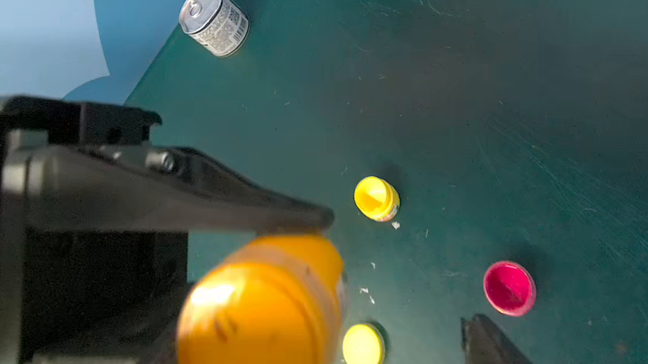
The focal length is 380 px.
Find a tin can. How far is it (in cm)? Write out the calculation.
Position in the image: (213, 20)
Edges: (195, 39), (233, 2)
Span in the image = sqrt((233 - 195)**2 + (39 - 2)**2) = 53 px
Actual span ~ 7.1 cm
Depth = focal length * actual span / span in the image = 380 * 7.1 / 53 = 50.9 cm
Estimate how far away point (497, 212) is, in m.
0.31
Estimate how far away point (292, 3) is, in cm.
52.6
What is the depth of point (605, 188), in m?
0.28
